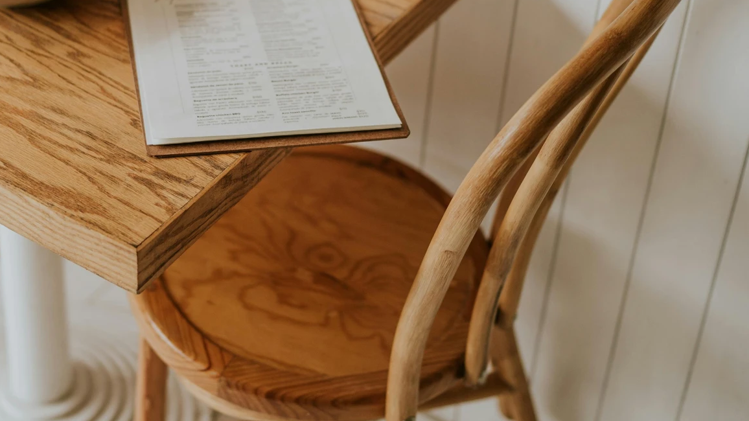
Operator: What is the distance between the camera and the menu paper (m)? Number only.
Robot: 1.72
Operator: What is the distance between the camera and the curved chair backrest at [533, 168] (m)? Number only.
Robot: 1.67
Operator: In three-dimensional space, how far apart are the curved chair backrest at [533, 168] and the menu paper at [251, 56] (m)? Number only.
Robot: 0.25
